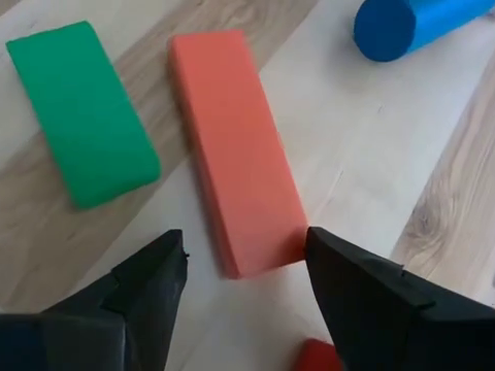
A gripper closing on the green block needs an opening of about 2.9 centimetres.
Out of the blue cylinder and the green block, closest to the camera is the green block.
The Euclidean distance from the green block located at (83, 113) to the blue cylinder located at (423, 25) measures 13.5 centimetres.
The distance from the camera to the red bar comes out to 11.3 centimetres.
